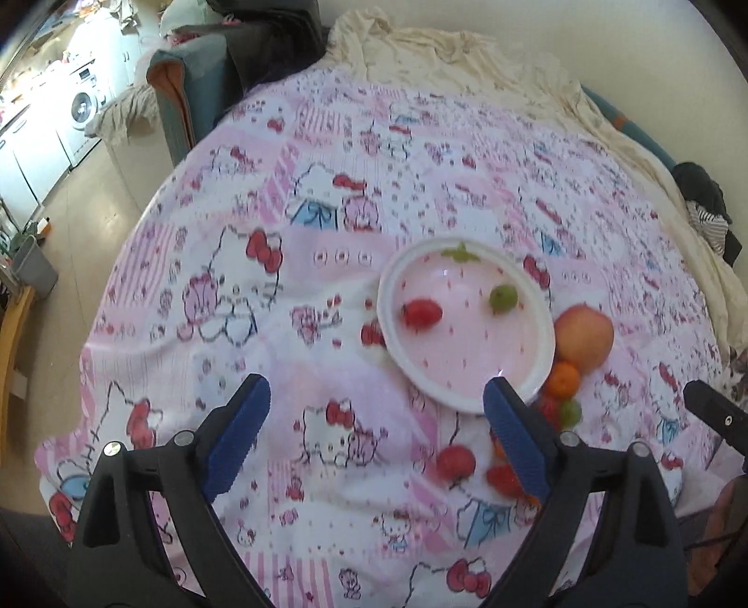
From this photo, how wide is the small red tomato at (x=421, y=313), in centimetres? Best guess: 4 centimetres.
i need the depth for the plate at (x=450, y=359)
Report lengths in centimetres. Looks like 27 centimetres.
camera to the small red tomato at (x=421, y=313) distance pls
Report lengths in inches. It's 10 inches away.
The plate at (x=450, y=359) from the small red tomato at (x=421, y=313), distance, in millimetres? It's about 54 millimetres.
